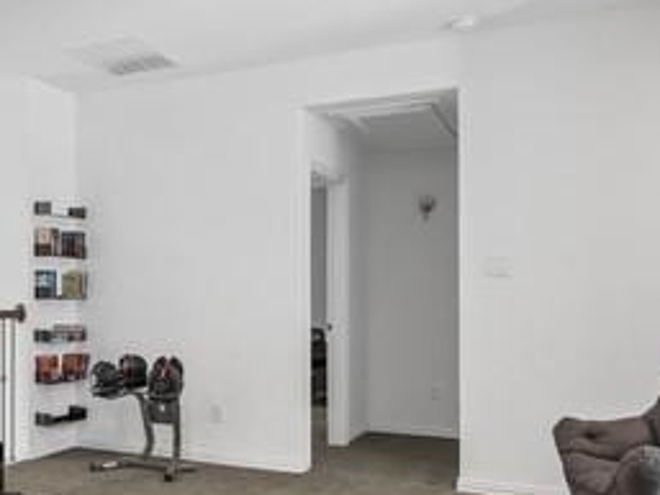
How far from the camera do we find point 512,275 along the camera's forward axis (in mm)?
4798

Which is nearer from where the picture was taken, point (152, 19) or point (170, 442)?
point (152, 19)

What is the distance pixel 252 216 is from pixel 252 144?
500mm

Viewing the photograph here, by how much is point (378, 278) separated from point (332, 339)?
941mm

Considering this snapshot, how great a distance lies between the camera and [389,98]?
5.11 metres

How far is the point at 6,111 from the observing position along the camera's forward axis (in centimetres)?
528

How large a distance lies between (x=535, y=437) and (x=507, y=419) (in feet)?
0.57

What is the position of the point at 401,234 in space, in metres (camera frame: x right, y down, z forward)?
(0.57, -0.11, 6.95)

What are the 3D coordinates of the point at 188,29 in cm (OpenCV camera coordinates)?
(-85, -128, 447)

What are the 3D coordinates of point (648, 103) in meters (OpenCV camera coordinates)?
(1.64, -0.76, 4.60)

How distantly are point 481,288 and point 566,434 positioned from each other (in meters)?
1.43

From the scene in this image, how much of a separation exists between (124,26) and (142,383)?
2.32 m

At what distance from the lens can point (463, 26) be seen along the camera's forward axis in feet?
15.6

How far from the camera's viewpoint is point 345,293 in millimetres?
6193

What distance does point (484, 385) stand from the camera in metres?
4.80

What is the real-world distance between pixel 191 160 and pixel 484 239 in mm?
2054

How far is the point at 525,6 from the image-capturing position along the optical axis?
4503mm

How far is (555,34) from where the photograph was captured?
4.76m

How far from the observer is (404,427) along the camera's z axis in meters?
6.81

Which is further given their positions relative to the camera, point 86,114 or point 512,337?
point 86,114
